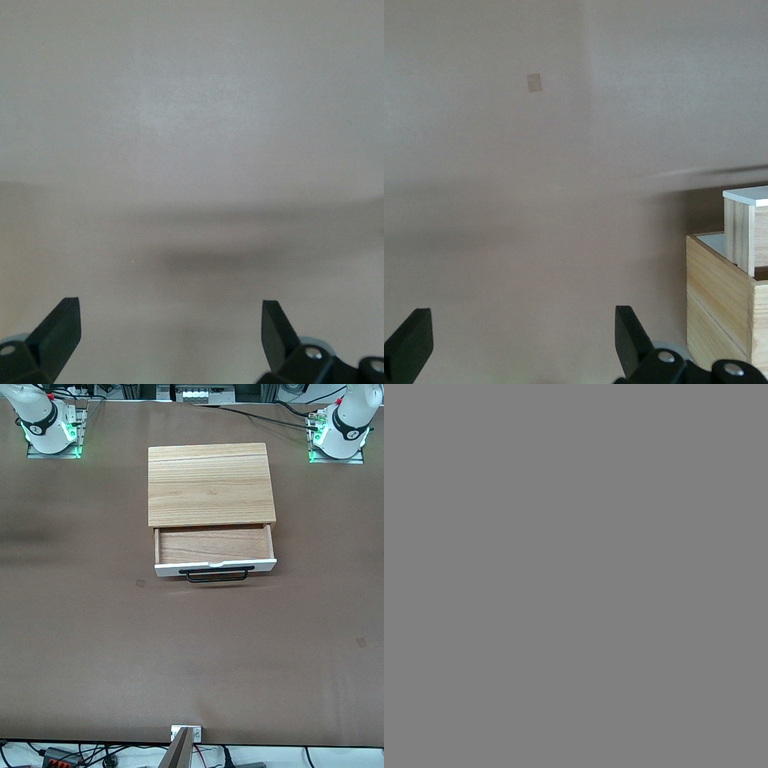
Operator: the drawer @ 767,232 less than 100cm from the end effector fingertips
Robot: yes
